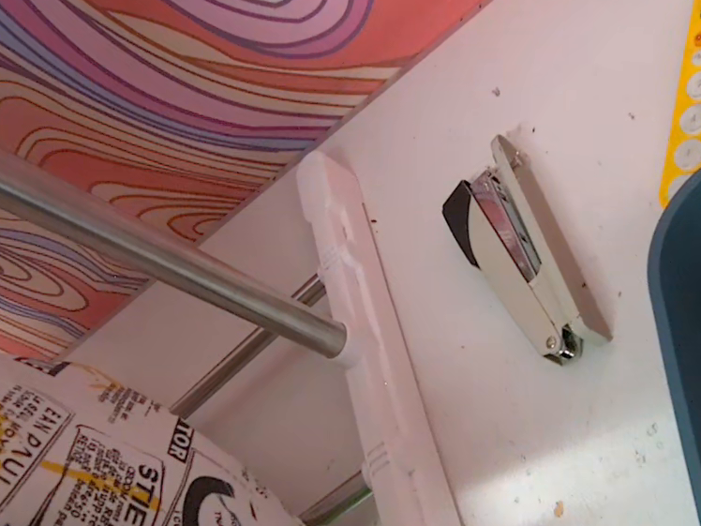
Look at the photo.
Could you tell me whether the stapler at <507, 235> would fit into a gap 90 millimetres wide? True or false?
True.
